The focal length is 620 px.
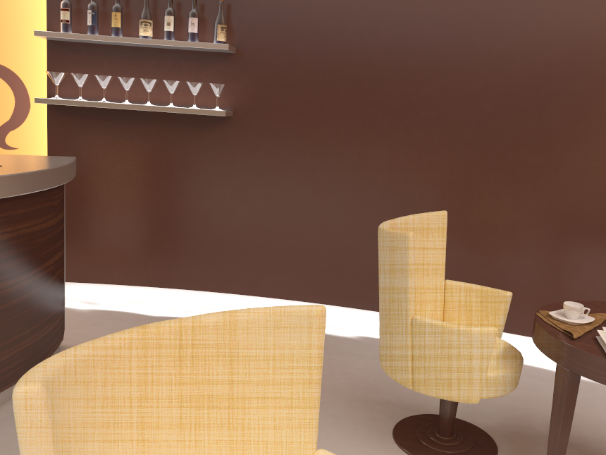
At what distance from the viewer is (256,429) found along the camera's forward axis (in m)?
1.48

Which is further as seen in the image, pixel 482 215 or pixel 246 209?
pixel 246 209

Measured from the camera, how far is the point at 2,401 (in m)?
2.95

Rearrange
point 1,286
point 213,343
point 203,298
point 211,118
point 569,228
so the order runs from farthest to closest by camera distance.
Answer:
point 203,298 > point 211,118 > point 569,228 > point 1,286 > point 213,343

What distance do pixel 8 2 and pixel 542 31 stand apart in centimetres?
390

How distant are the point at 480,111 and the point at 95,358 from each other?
3303 mm

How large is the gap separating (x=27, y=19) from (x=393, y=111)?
2961mm

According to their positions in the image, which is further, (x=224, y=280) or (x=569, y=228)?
(x=224, y=280)

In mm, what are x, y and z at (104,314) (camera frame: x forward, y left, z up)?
(4241, 1345, -588)

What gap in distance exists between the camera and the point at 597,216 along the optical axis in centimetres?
382

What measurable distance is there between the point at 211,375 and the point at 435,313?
6.14 ft

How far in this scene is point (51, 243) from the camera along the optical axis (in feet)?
10.5

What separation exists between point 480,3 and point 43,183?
9.08 ft

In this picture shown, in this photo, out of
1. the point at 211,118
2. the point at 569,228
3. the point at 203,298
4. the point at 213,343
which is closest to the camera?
the point at 213,343

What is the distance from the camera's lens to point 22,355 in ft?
9.85

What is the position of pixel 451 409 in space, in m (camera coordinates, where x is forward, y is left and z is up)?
(2.83, -0.67, -0.82)

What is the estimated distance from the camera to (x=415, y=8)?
13.1 feet

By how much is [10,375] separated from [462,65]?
3.11 m

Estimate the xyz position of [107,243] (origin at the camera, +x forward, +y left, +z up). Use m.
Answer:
(4.51, 1.41, -0.11)

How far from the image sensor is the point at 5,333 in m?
2.87

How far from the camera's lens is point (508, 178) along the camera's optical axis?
3.98 m

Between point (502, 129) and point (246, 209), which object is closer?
point (502, 129)

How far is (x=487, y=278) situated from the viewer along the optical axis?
4120 millimetres
